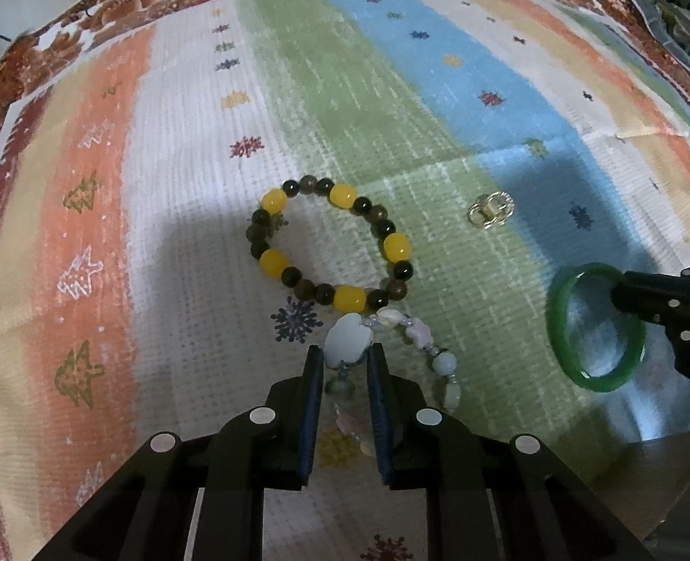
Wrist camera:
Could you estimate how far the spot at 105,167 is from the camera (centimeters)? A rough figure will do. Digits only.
19
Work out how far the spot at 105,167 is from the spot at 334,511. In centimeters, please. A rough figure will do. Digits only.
27
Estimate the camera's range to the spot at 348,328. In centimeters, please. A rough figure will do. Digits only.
13
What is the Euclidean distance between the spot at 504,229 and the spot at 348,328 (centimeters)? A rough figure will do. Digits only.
11
